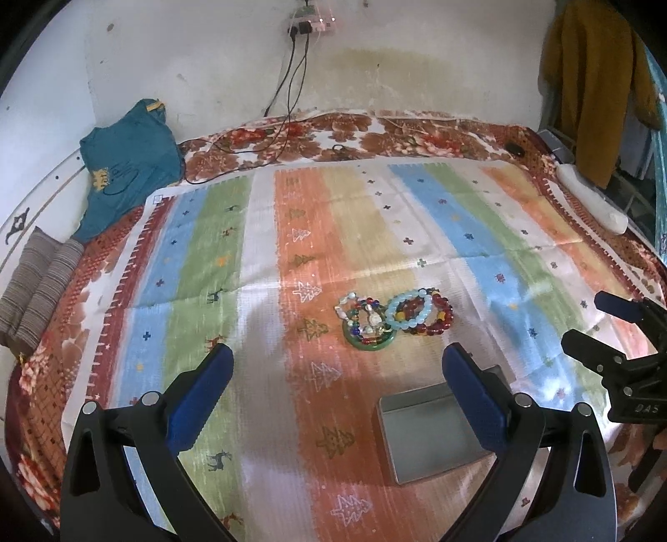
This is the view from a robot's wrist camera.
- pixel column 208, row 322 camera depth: 33.9 cm
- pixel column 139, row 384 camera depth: 25.9 cm
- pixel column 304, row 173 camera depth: 63.5 cm
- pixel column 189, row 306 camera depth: 35.7 cm
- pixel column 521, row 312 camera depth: 34.6 cm
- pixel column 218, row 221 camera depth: 50.5 cm
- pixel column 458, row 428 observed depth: 23.6 cm
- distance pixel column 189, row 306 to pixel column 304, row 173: 44.7 cm
